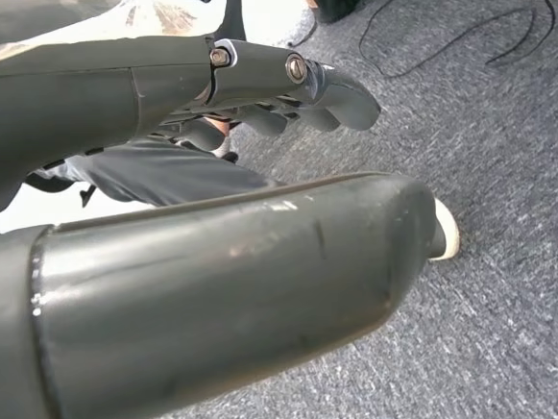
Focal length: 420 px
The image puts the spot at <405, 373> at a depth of 23.8 inches.
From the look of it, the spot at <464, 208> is 26.8 inches from the camera.
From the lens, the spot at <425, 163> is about 30.6 inches away.
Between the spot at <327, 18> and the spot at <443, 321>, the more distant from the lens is the spot at <327, 18>.
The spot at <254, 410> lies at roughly 28.7 inches from the camera.
